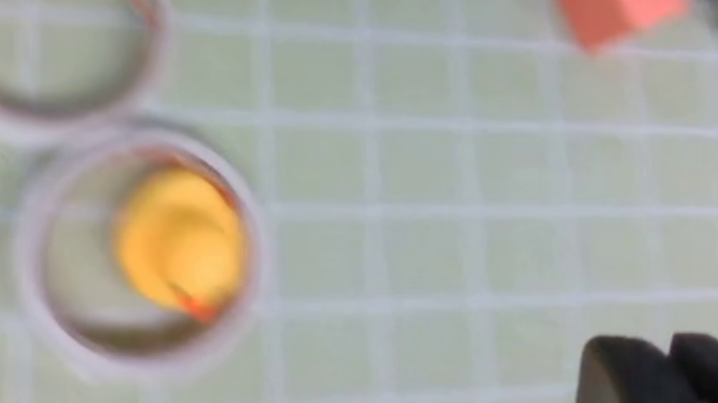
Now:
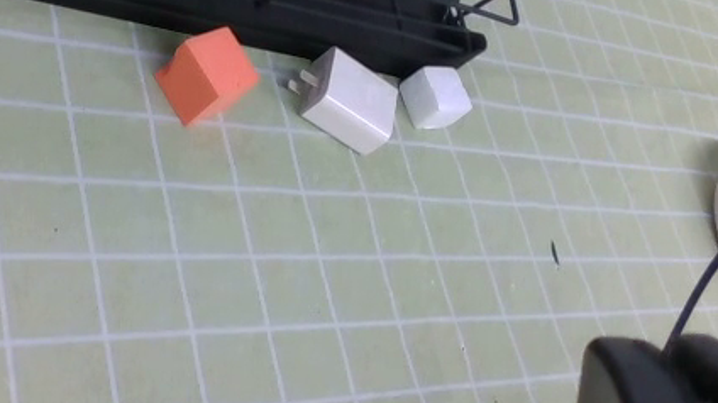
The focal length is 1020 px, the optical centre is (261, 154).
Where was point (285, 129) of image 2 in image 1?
[703, 54]
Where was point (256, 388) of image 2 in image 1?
hidden
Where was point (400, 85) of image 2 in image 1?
out of view
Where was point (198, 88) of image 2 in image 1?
[612, 16]
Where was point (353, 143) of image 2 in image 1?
out of view
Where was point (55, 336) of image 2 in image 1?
[431, 300]
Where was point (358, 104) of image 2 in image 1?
out of view
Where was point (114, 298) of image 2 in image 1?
[494, 260]
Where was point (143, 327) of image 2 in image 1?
[523, 293]
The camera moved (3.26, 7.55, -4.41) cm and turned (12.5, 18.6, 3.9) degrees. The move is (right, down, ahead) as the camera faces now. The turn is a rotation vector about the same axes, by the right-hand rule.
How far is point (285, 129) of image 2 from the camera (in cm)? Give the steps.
Same point in image 1: (703, 54)
Lens distortion: small
With the camera's turn undone = (703, 54) rotated by (-12.5, -18.6, -3.9) degrees = (347, 261)
Parallax in y = 261 - 129 = 132 px
Pixels from centre = 261 - 154 = 107 px
Depth = (focal length * move down - pixels from centre * move ahead) / parallax = (1020 * 7.55 - 107 * (-4.41)) / 132 = (7701 - (-471.87)) / 132 = 8172.87 / 132 = 61.9 cm
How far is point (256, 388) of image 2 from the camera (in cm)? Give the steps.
Same point in image 1: hidden, so can't triangulate
Depth: about 51.5 cm
